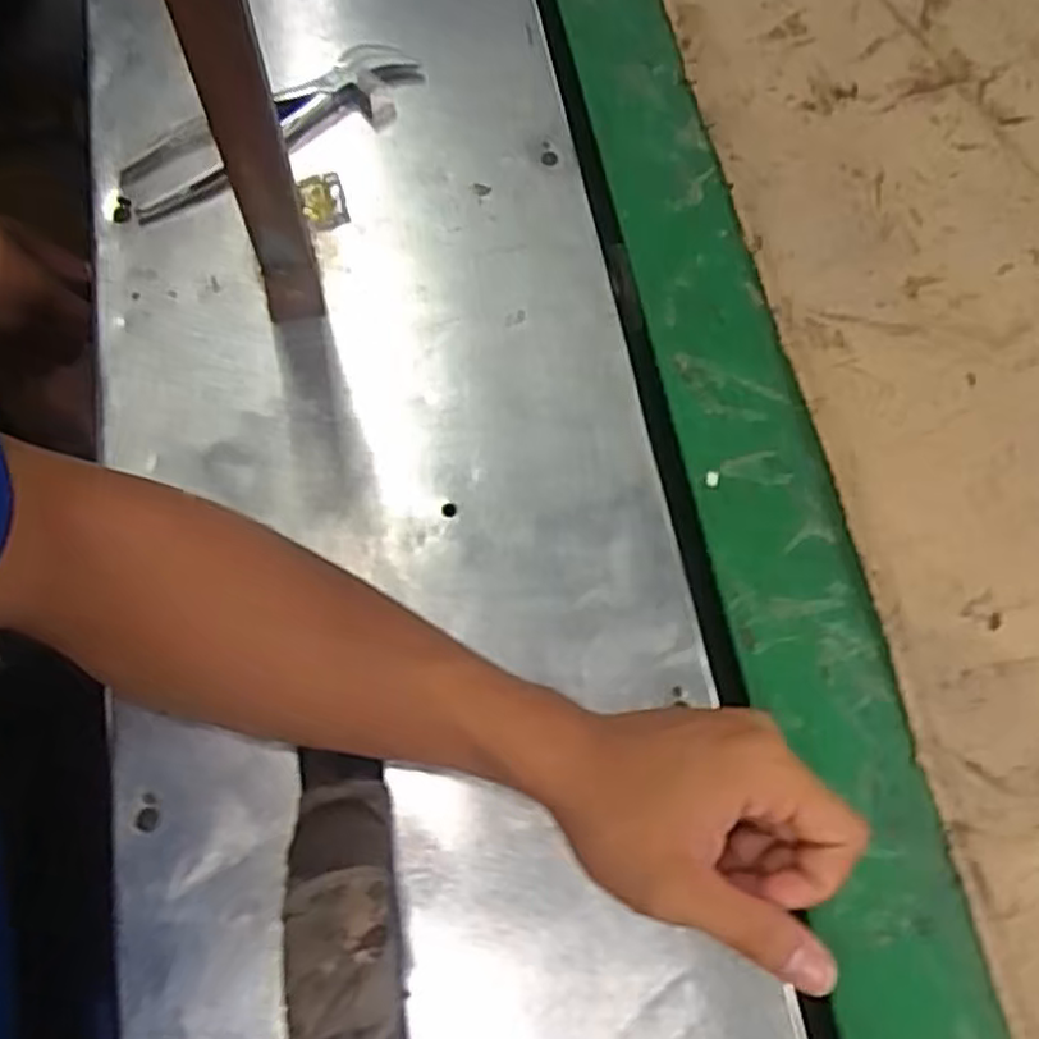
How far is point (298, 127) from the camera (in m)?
0.560
